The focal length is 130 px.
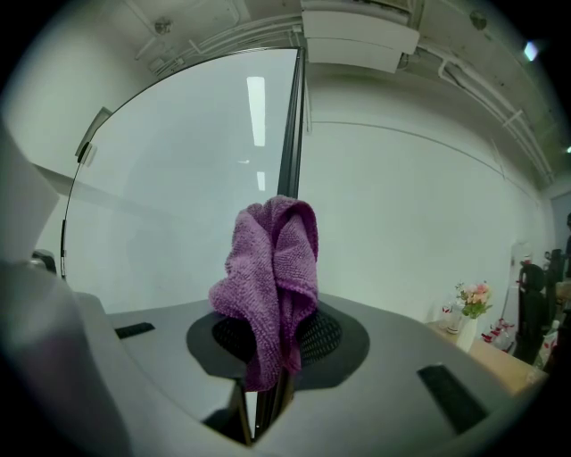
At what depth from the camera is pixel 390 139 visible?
0.741 metres

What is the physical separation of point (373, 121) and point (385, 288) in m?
1.195

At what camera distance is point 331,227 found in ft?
2.500

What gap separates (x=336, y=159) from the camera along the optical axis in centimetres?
81.0

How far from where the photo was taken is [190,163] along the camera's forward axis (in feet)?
0.530

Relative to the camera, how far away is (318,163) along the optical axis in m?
0.831

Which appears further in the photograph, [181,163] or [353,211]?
[353,211]

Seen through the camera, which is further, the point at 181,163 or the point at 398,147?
the point at 398,147

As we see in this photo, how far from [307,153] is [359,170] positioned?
0.365m

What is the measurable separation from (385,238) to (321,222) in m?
0.406

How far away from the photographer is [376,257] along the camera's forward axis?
67.7 cm

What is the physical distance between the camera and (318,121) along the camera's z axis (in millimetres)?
876

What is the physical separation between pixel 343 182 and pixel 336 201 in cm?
13.5

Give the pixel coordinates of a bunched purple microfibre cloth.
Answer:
(272,268)

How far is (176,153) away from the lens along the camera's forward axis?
163 millimetres

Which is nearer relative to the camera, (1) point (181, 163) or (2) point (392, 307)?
(1) point (181, 163)

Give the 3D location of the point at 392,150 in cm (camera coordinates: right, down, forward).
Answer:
(79.1, -52.1, 73.1)

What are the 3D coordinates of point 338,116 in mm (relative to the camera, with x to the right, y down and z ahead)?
(452, -842, 851)
